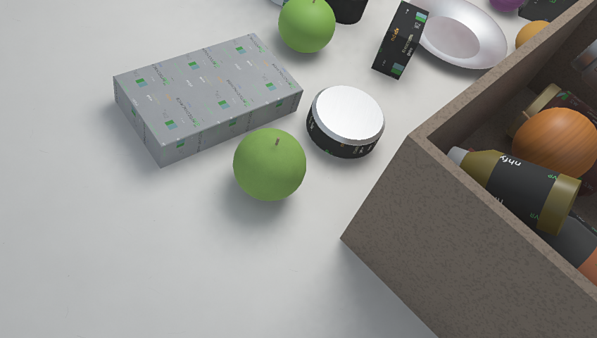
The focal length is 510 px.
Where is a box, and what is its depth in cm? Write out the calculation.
Position in the image: (400, 40)
Edge pixels: (386, 74), (416, 6)
Apparent size = √((416 - 386)² + (74 - 6)²) = 74 px
Physical size ≈ 9.2 cm
Depth = focal length × physical size / apparent size = 510 × 9.2 / 74 = 63.4 cm
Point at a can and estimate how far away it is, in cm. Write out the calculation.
Position in the image: (345, 122)
Edge pixels: (311, 105), (378, 139)
Apparent size = √((378 - 311)² + (139 - 105)²) = 75 px
Physical size ≈ 8.2 cm
Depth = focal length × physical size / apparent size = 510 × 8.2 / 75 = 55.8 cm
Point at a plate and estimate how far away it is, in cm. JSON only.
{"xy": [462, 34], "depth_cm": 74.8}
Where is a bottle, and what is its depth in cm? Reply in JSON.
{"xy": [522, 186], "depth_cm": 38.6}
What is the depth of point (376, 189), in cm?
43.3
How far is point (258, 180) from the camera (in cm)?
47.1
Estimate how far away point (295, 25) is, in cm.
60.4
